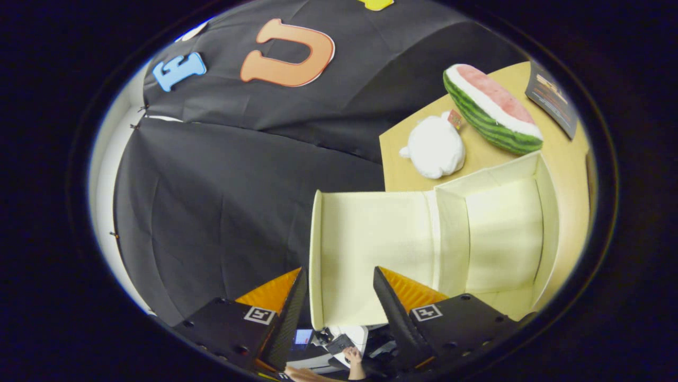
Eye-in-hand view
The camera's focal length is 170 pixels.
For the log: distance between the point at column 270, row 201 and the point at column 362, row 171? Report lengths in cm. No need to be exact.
50

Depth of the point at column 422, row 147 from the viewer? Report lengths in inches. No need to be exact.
14

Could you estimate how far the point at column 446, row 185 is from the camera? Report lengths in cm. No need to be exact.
26

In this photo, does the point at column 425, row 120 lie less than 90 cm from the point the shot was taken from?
yes

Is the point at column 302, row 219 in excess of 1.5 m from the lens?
no

